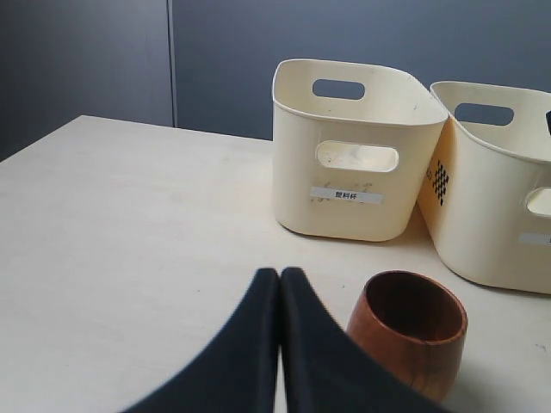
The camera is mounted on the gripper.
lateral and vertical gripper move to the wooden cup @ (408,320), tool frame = 10.4 centimetres to the right; 14.4 centimetres down
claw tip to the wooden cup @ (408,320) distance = 25.0 centimetres
